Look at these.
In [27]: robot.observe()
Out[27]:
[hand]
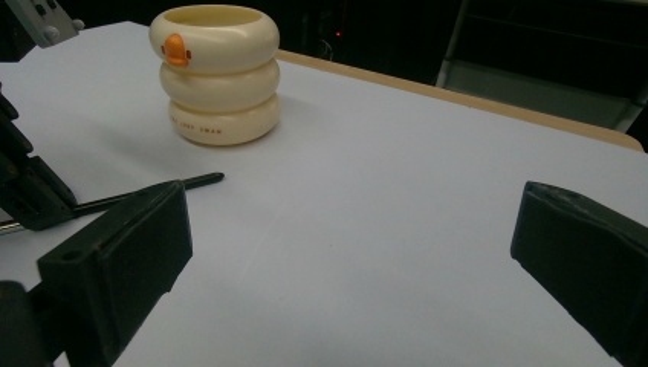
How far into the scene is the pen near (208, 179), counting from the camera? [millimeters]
Close to 249 mm.
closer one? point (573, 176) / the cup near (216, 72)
Looks like the cup near (216, 72).
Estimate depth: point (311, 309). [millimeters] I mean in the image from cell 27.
Roughly 175 mm.
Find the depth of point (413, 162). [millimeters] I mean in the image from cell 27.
I'd say 290 mm.
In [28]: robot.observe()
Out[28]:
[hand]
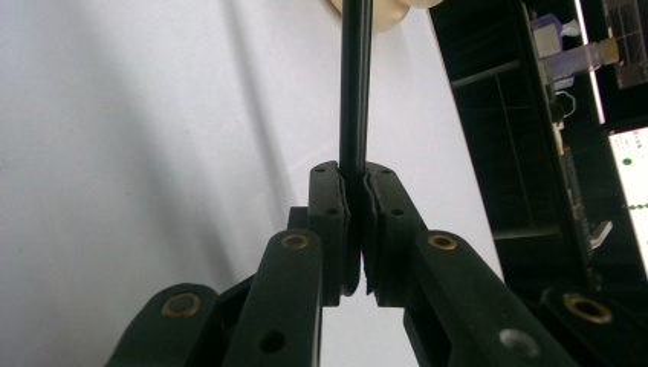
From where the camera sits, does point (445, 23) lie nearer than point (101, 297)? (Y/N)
N.
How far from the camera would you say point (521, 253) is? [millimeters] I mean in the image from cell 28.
Approximately 1634 mm.
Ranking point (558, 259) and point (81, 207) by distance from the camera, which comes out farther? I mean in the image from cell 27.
Point (81, 207) sits farther back.
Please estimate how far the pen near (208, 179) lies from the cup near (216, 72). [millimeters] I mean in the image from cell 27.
~81 mm
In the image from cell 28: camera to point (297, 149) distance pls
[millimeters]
156 mm from the camera.
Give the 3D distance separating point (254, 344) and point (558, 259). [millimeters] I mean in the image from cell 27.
134 mm
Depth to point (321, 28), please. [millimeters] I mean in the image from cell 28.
192 mm or so.
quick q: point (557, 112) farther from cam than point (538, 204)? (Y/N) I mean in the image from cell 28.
N.
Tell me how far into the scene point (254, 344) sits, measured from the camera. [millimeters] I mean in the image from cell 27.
It's roughly 159 mm from the lens.
